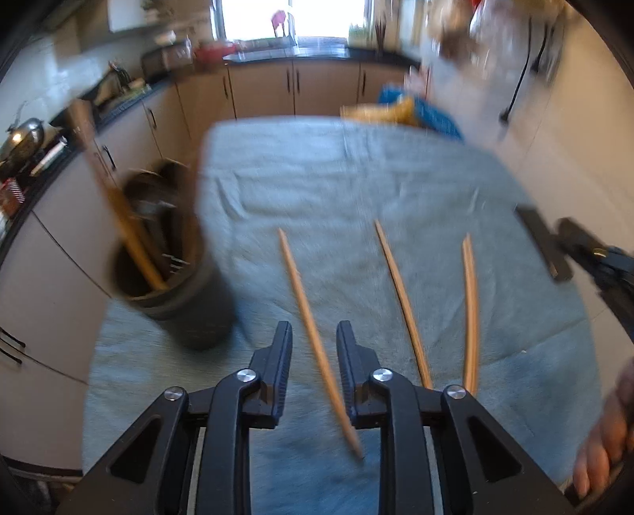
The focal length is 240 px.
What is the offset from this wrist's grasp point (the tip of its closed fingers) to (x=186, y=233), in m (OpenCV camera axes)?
(-0.085, -0.056, 0.014)

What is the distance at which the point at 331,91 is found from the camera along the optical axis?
1132mm

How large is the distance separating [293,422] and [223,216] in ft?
0.812

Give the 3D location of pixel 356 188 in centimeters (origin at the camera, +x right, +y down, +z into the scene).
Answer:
(5.8, -10.8, 32.8)

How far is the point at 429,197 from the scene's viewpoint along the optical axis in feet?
1.067

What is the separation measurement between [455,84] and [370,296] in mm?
1044

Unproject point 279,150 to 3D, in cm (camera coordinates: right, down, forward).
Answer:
(-6.1, -20.0, 38.7)

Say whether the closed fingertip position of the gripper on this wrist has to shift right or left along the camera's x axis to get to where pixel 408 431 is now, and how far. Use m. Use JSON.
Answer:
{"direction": "right", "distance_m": 0.026}

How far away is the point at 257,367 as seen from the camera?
86mm

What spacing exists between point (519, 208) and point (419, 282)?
0.310 meters

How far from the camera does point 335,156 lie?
14.86 inches

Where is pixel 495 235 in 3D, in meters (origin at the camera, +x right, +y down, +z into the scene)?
(0.270, -0.044, 0.289)

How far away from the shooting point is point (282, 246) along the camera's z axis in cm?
26.6

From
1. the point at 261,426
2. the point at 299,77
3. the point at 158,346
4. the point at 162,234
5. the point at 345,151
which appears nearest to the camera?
the point at 261,426

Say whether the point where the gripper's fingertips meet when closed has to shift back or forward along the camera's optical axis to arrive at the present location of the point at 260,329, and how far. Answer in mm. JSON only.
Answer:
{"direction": "forward", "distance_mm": 81}

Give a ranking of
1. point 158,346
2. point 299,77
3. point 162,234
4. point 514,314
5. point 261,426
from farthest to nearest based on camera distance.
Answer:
point 299,77, point 514,314, point 158,346, point 162,234, point 261,426

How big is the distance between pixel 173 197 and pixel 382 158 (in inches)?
13.70

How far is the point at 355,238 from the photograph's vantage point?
27.5 cm

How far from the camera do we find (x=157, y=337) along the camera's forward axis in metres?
0.197

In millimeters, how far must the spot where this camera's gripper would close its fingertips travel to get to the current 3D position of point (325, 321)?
90

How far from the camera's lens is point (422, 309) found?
225 mm

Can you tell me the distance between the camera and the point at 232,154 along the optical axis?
1.255ft

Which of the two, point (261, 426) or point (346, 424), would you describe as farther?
point (346, 424)

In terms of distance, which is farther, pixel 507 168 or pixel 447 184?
pixel 507 168

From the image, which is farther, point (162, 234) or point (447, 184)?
point (447, 184)

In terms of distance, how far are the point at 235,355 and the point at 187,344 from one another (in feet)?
0.147

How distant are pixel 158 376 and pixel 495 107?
3.288ft
